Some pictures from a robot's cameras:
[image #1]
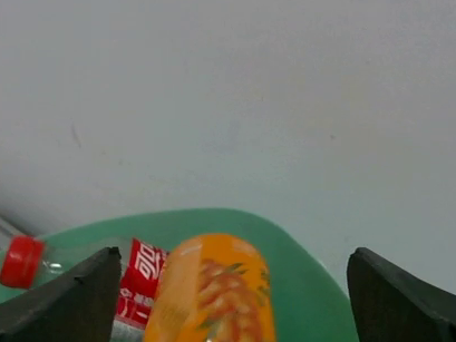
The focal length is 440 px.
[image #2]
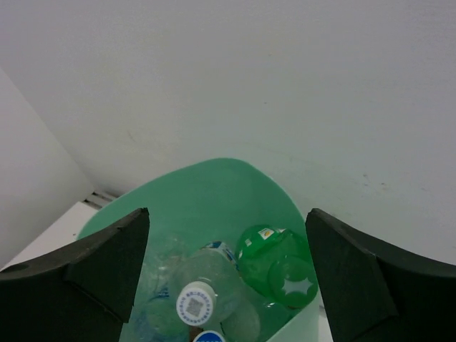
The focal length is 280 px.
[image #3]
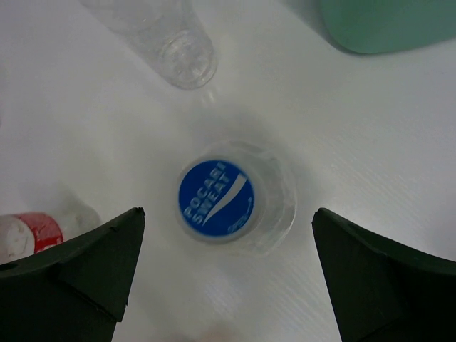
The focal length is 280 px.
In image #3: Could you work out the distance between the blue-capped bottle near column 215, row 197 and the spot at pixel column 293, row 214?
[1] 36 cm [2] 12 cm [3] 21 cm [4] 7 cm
3
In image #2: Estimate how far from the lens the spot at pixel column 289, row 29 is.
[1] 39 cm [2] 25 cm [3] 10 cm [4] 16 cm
2
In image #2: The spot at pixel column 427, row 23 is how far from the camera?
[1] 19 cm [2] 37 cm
1
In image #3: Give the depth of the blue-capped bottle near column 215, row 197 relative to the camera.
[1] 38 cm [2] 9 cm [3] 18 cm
2
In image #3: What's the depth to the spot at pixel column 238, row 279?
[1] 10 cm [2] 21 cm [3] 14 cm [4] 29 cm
4
